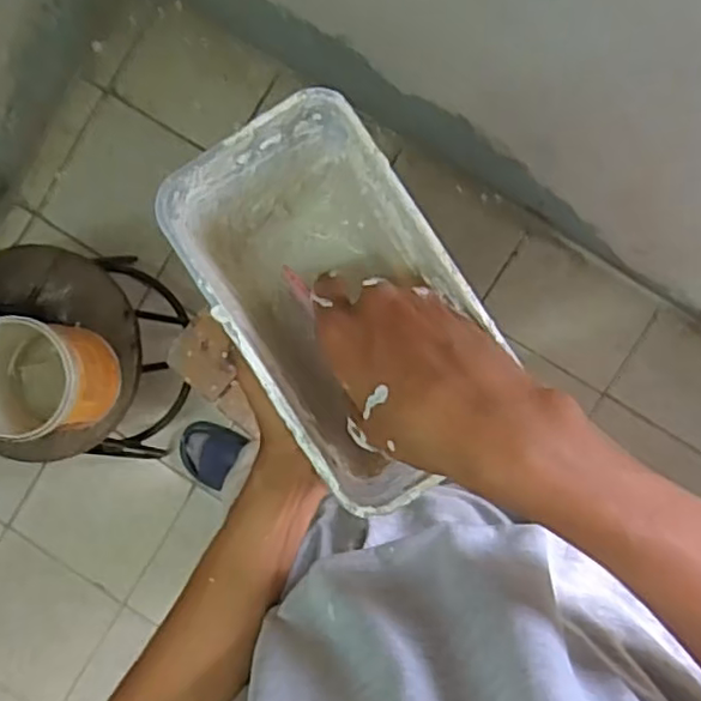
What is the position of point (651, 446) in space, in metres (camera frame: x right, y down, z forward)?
(0.594, 0.192, 1.464)

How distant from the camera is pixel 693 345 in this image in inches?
58.28

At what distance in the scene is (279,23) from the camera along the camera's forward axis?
1.51 metres

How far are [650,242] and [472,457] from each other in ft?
3.63

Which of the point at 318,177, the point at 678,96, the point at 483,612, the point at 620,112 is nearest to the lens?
the point at 483,612

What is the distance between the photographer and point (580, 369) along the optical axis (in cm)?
157.6

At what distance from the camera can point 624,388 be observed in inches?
61.00

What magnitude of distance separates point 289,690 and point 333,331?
16.9 centimetres

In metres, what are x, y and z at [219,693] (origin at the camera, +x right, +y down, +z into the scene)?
(-0.074, 0.195, 0.404)

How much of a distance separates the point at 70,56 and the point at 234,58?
14.05 inches

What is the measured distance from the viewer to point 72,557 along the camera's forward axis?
1549 mm

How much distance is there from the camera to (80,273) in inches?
43.38

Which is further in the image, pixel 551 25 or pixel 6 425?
pixel 6 425

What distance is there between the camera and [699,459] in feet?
4.78

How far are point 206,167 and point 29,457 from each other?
875 millimetres

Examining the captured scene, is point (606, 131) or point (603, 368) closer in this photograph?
point (606, 131)

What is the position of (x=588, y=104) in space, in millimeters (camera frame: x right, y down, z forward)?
(307, -315, 979)

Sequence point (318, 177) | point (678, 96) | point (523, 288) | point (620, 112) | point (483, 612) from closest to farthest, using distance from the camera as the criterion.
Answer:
point (483, 612)
point (318, 177)
point (678, 96)
point (620, 112)
point (523, 288)

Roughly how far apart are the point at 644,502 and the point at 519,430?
0.189 feet

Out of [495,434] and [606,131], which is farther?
[606,131]

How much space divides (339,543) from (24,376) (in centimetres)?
74.7

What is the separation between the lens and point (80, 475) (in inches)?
60.12

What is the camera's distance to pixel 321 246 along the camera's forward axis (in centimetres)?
49.2
